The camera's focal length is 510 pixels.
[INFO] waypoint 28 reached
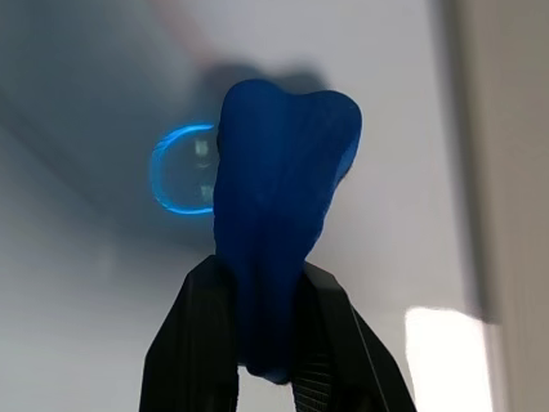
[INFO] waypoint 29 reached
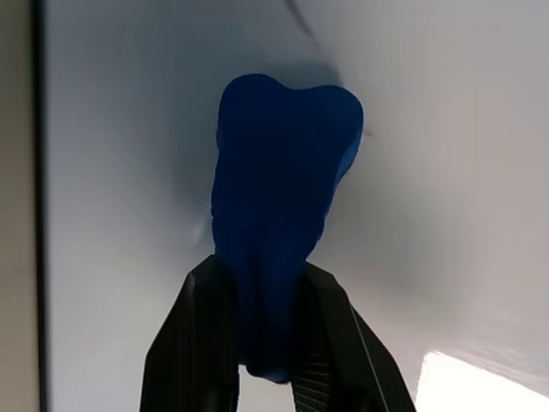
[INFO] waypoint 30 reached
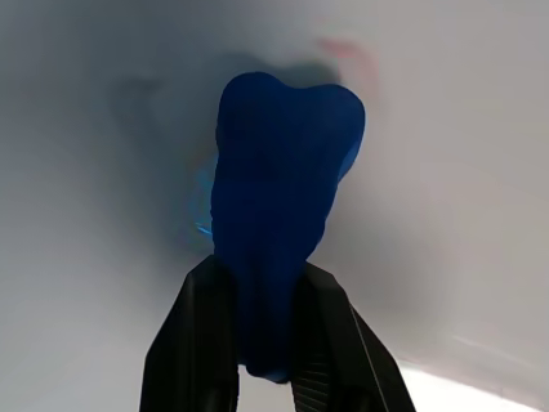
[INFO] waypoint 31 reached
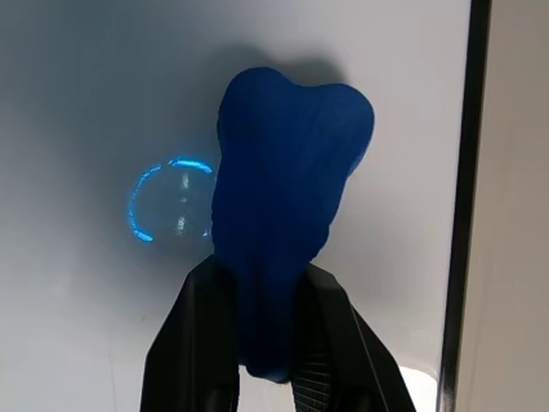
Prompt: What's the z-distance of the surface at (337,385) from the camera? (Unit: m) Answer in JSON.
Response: {"result_m": 0.086}

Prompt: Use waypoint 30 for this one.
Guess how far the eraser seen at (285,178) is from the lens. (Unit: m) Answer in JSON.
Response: {"result_m": 0.120}

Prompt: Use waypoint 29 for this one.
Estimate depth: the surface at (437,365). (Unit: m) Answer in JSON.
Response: {"result_m": 0.175}

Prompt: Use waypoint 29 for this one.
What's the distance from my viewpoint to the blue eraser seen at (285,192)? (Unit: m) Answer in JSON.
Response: {"result_m": 0.122}

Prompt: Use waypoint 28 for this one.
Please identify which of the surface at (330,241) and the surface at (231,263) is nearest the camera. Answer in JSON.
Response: {"result": "surface at (231,263)"}

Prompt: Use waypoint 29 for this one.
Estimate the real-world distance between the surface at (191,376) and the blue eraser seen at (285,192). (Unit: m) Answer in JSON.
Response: {"result_m": 0.053}

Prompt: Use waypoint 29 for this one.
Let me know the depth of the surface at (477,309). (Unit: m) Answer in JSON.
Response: {"result_m": 0.169}

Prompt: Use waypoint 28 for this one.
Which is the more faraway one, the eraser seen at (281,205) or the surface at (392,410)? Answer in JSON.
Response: {"result": "eraser seen at (281,205)"}

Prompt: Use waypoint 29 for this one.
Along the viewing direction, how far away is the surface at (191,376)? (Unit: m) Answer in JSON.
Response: {"result_m": 0.083}

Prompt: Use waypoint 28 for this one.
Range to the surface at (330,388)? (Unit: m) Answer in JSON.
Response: {"result_m": 0.091}

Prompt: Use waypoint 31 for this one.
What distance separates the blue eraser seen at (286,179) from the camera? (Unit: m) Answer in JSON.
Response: {"result_m": 0.120}

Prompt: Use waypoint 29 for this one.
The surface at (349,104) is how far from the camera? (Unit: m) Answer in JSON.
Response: {"result_m": 0.132}

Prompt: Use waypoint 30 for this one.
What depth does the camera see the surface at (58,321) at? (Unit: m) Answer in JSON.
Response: {"result_m": 0.158}

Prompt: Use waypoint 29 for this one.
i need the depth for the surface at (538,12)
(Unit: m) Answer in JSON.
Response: {"result_m": 0.142}

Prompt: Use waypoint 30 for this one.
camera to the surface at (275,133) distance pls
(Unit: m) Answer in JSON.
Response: {"result_m": 0.123}

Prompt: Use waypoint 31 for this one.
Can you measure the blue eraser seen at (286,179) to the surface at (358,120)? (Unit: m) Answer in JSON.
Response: {"result_m": 0.025}

